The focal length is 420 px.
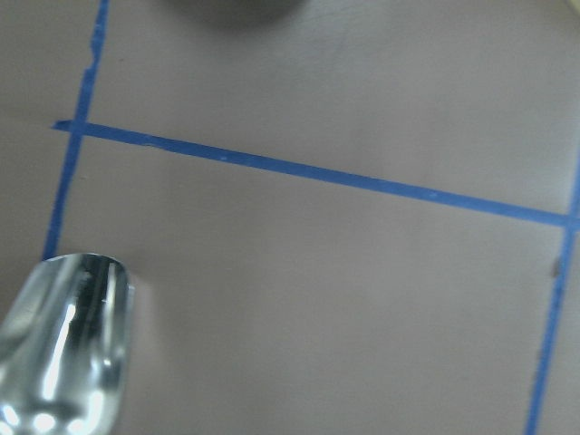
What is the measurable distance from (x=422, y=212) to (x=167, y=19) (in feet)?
0.831

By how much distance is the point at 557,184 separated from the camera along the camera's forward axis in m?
0.346

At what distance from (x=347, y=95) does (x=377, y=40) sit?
51 mm

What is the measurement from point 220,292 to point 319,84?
0.597ft

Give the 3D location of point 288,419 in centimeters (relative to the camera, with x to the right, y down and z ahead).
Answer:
(-0.2, 16.0, 33.0)

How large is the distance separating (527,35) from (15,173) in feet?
1.390

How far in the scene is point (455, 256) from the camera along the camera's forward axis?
33.9 centimetres

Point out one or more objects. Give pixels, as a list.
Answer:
- scoop (63, 354)

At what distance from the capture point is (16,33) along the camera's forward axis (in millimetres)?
321

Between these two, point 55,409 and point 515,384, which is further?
point 515,384

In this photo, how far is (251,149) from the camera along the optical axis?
0.330 meters

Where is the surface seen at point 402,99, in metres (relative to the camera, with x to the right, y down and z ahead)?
(0.090, -0.094, 0.338)

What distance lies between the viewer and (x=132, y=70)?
32.6 centimetres

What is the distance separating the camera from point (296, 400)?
0.330 meters

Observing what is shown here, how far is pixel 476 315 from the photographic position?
1.115 feet

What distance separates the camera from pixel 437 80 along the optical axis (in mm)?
340
